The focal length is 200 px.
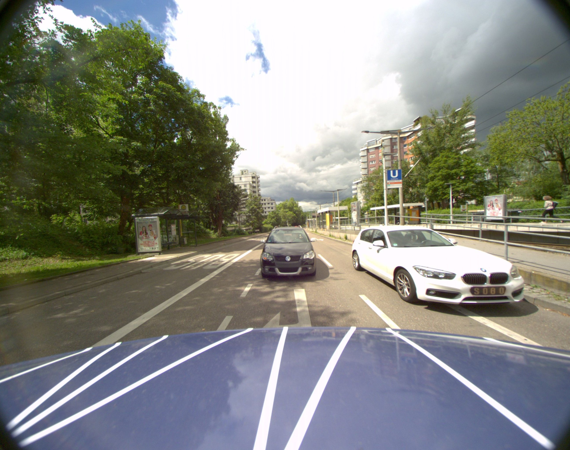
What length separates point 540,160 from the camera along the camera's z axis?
92.9ft

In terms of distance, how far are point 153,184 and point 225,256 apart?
12.4 metres

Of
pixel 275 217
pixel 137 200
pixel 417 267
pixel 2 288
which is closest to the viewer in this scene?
pixel 417 267

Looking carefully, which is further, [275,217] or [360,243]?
[275,217]

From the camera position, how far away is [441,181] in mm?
39481

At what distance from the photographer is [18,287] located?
5858 mm

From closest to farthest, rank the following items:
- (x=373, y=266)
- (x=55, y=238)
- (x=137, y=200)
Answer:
(x=373, y=266)
(x=55, y=238)
(x=137, y=200)

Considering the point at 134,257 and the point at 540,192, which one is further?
the point at 540,192

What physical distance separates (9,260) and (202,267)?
907 centimetres

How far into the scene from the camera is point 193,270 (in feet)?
26.4

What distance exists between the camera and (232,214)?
2991 cm

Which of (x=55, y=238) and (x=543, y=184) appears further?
(x=543, y=184)

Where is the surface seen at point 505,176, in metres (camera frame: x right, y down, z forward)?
(48.10, -11.02, 43.98)

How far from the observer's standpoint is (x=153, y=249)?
1146 cm

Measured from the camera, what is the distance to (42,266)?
9562mm

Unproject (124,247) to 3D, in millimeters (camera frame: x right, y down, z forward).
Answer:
(-11178, 1416, 13807)

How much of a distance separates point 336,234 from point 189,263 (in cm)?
1517

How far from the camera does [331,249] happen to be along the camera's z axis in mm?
12883

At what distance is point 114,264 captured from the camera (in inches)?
365

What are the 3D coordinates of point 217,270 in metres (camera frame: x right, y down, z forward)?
(-2.75, 1.71, 8.01)

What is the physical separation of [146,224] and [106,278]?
5.26 metres

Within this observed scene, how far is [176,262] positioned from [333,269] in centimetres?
758

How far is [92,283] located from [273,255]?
18.9 feet
